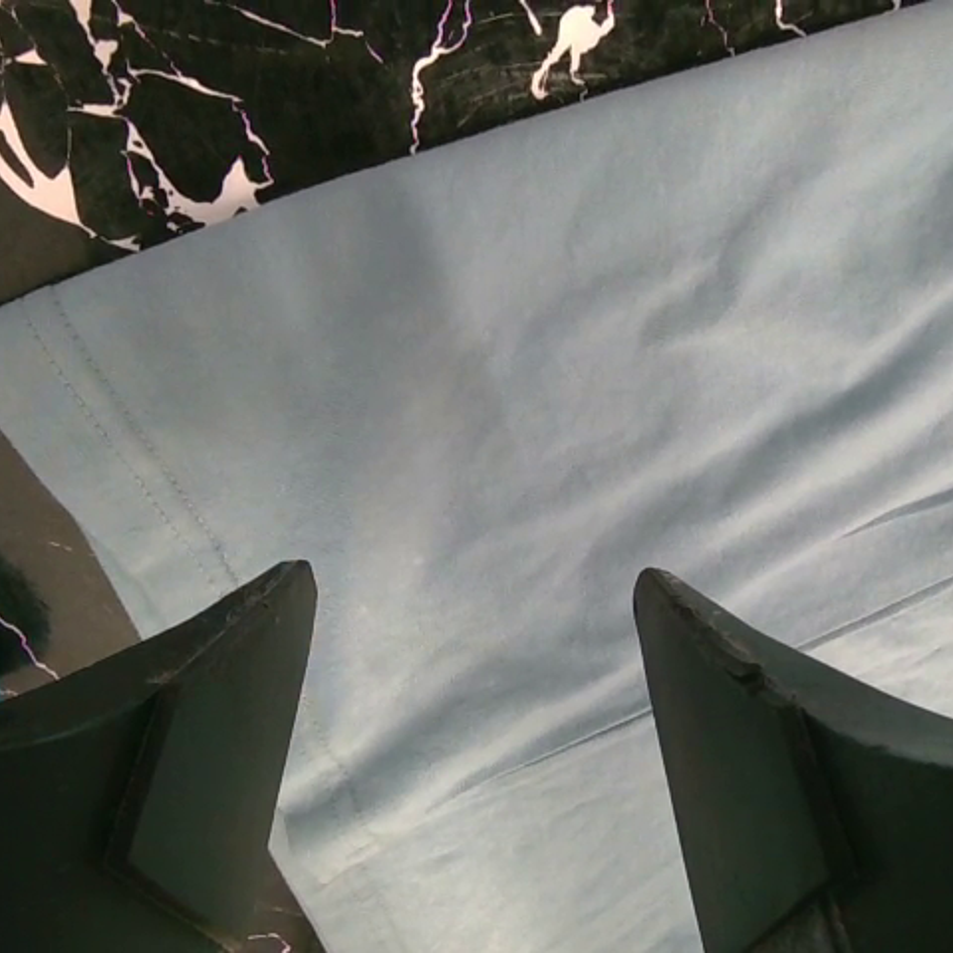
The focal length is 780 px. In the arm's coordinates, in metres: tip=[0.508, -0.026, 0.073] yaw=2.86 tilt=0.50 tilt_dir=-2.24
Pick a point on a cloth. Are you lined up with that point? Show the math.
Cloth: at (755, 326)
Spot straight below the gripper: (431, 470)
Offset right in the image ≈ 0.084 m
Offset up in the image ≈ 0.036 m
Image right, in the arm's axes = (cos(yaw), sin(yaw)) = (cos(2.86), sin(2.86)) = (-0.961, 0.278)
Image up, in the arm's axes = (-sin(yaw), cos(yaw)) = (-0.278, -0.961)
Move = offset right · image right + offset up · image up = 0.084 · (-0.961, 0.278) + 0.036 · (-0.278, -0.961) = (-0.091, -0.011) m
Goal = tip + move = (0.508, -0.026) + (-0.091, -0.011) = (0.417, -0.037) m
Distance to move = √((-0.091)² + (-0.011)²) = 0.092 m
Lined up (within 0.02 m)? 0.092 ≥ 0.02, so no
